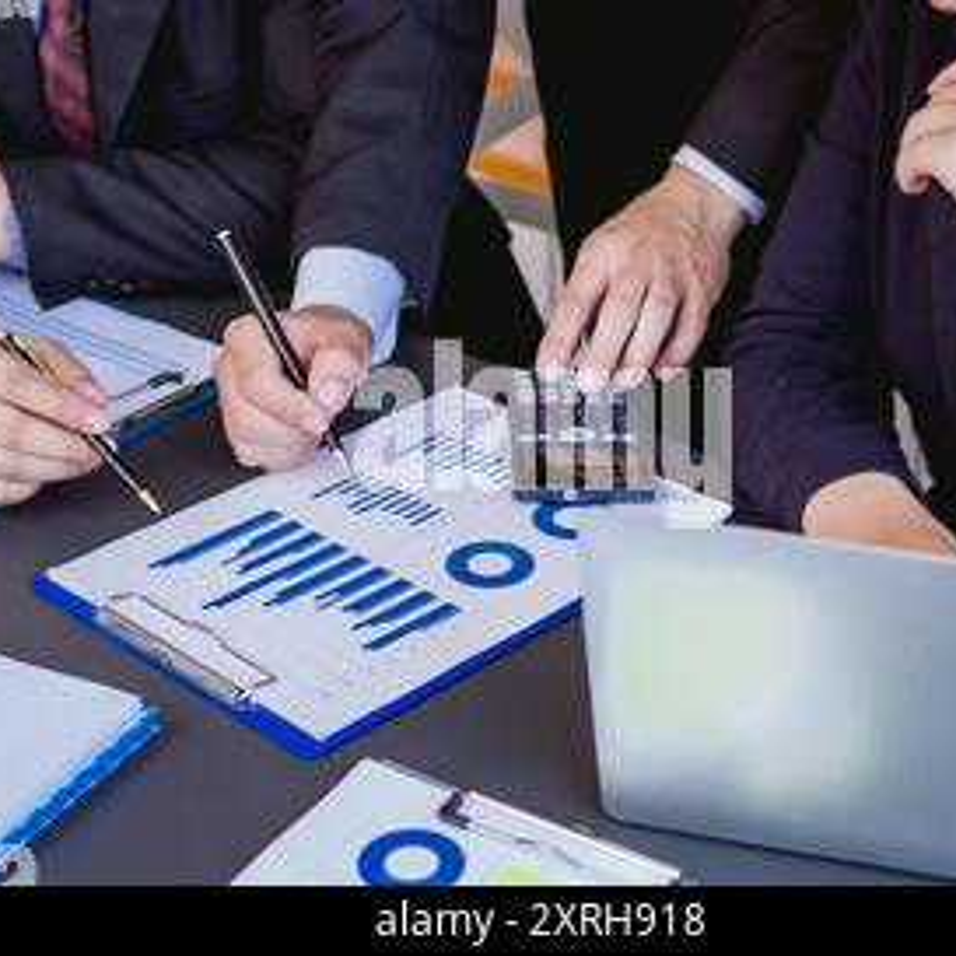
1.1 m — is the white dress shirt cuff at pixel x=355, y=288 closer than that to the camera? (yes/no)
No

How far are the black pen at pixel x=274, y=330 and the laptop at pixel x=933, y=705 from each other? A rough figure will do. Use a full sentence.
The vector from the black pen at pixel x=274, y=330 to the laptop at pixel x=933, y=705 has a length of 0.5 m.

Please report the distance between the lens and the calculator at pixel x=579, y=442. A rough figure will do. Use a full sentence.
The calculator at pixel x=579, y=442 is at a depth of 1.3 m.

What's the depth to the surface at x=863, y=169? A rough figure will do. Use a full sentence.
From the lens, the surface at x=863, y=169 is about 1.3 m away.

